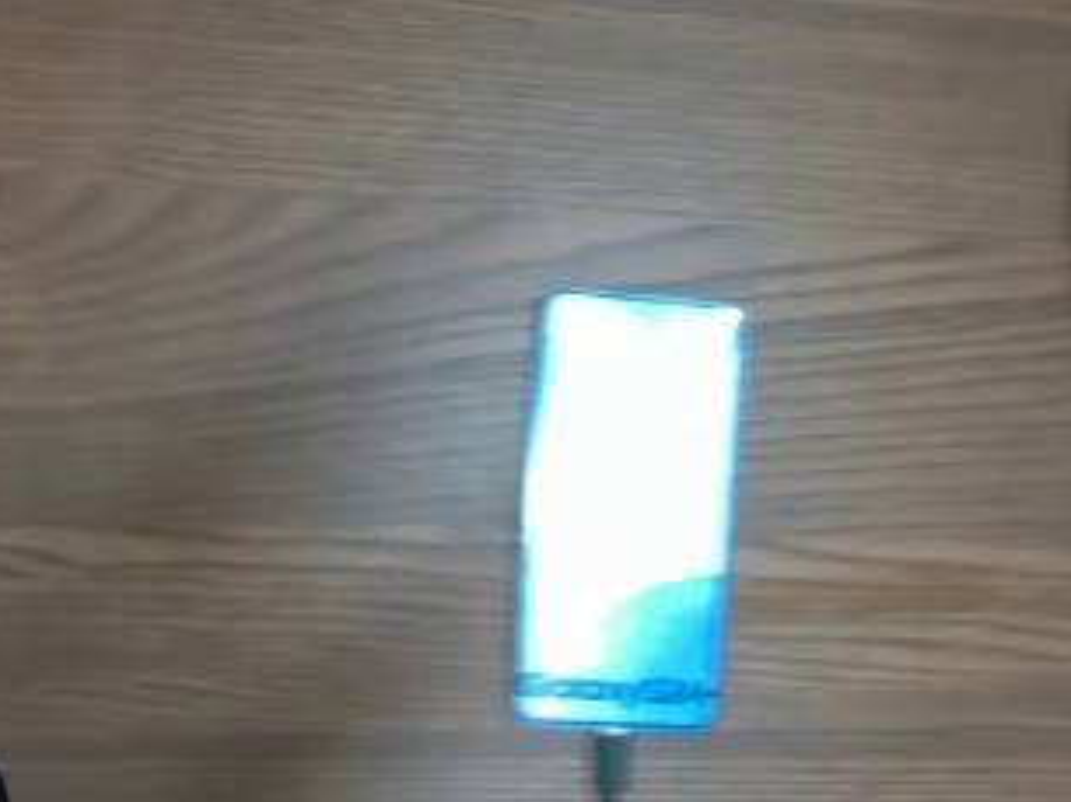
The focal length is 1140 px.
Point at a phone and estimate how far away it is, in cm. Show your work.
Location: (635, 376)
Edge pixels: (614, 730), (640, 296)
Apparent size = √((640 − 614)² + (730 − 296)²) = 435 px
Actual size ≈ 15.8 cm
Depth = focal length × actual size / apparent size = 1140 × 15.8 / 435 = 41.4 cm
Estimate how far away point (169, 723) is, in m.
0.392
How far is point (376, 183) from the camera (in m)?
0.416
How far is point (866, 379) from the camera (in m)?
0.445
